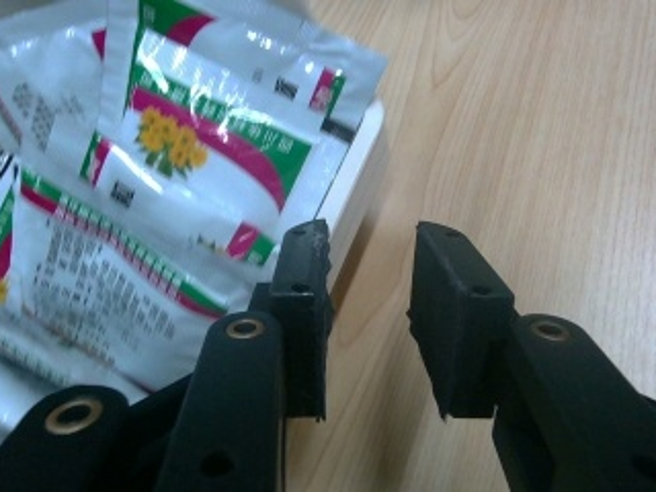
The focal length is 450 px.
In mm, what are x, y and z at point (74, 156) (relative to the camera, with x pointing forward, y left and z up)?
(156, 89, 31)

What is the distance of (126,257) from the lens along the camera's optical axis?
14.4 centimetres

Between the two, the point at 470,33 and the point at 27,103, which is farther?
the point at 470,33

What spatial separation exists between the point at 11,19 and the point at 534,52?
0.21 metres

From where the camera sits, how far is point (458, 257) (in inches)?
3.45

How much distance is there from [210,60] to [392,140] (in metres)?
0.10

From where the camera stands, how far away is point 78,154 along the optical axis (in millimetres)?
156

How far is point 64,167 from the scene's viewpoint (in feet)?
0.52

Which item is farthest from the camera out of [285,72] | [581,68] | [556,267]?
[581,68]

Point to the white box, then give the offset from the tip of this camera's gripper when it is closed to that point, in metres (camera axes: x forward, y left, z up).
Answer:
[353,181], offset (0.017, 0.003, 0.026)

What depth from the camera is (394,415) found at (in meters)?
0.15

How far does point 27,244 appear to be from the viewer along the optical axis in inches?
6.22

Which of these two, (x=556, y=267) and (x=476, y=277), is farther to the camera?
(x=556, y=267)

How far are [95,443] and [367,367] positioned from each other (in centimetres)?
11.5

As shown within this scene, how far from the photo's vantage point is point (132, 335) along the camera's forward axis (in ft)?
0.47

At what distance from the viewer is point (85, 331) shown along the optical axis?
0.15m

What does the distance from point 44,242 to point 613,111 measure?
0.22 m

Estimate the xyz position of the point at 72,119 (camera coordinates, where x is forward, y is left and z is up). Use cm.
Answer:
(15.8, 9.1, 4.5)
